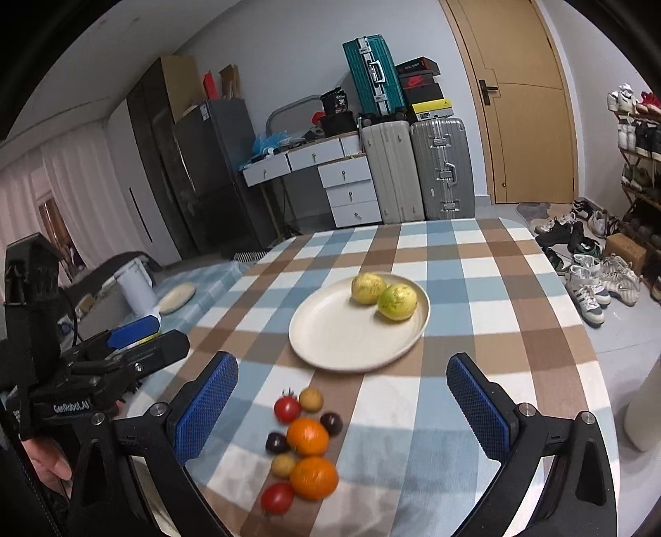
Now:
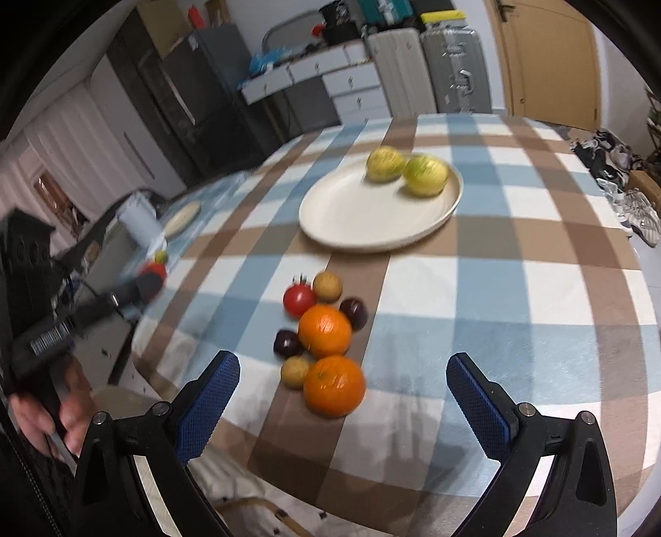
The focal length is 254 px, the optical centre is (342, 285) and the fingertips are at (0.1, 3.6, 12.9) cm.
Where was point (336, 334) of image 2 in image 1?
[316, 441]
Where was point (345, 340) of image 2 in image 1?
[324, 446]
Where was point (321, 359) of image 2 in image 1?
[304, 458]
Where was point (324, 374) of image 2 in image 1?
[306, 471]
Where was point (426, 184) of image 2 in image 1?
[398, 312]
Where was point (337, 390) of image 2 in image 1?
[316, 482]
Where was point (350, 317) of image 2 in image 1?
[328, 427]
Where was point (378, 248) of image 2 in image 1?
[353, 371]
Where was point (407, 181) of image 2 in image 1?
[382, 309]
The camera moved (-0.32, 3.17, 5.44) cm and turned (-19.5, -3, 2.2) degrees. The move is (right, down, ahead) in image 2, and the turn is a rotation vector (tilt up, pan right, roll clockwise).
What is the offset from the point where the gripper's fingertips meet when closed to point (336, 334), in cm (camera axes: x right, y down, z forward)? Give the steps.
Same point in image 1: (316, 441)
Lens distortion: too large to triangulate
Depth by eye ≈ 17.0 cm
Right of the camera = (x − centre x) × depth / focal length = (336 − 342) × 17.0 / 254 = -0.4 cm
Down from the camera = (y − centre y) × depth / focal length = (334 − 285) × 17.0 / 254 = 3.3 cm
Offset = (right, down, depth) − fingertips = (-0.4, 3.3, 17.0) − (0.1, 3.6, 12.9) = (-0.5, -0.3, 4.1) cm
Between the fingers? no
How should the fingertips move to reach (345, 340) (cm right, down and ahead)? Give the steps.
Same point in image 1: (324, 446)
Lens distortion: too large to triangulate
Depth by eye ≈ 17.4 cm
Right of the camera = (x − centre x) × depth / focal length = (345 − 342) × 17.4 / 254 = 0.2 cm
Down from the camera = (y − centre y) × depth / focal length = (340 − 285) × 17.4 / 254 = 3.8 cm
Offset = (right, down, depth) − fingertips = (0.2, 3.8, 17.4) − (0.1, 3.6, 12.9) = (0.1, 0.2, 4.5) cm
Between the fingers? no
